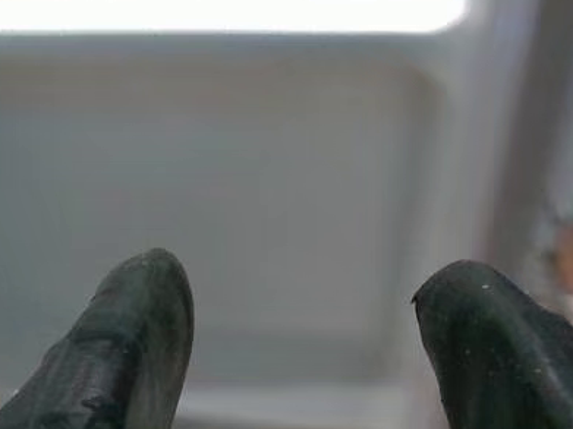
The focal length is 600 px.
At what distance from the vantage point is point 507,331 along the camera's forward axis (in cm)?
7.4

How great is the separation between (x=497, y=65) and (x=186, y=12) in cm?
9.9

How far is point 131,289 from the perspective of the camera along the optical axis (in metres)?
0.08

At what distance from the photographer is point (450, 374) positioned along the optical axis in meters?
0.09

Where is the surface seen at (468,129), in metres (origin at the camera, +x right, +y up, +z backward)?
(0.060, 0.028, -0.198)

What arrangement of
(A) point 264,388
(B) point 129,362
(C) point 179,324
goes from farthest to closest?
(A) point 264,388
(C) point 179,324
(B) point 129,362

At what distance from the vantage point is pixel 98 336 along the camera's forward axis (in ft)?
0.23

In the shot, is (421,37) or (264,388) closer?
(421,37)

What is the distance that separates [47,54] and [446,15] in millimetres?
133

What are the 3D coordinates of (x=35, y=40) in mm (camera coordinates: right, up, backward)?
(-86, 60, -200)

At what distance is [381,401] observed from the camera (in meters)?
0.31

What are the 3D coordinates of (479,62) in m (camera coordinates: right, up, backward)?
(0.059, 0.046, -0.185)

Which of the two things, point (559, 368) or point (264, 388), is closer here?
point (559, 368)

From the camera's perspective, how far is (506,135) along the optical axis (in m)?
0.21

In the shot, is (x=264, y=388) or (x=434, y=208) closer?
(x=434, y=208)

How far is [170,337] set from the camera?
0.09 meters

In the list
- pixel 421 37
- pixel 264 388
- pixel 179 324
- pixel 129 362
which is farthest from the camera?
pixel 264 388

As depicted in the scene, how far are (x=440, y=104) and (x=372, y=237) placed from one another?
11.2 cm

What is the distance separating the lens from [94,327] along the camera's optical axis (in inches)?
2.80

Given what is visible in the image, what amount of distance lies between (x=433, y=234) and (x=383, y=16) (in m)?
0.09

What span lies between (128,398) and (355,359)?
0.28m

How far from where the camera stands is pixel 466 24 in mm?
179

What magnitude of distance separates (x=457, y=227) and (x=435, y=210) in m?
0.01
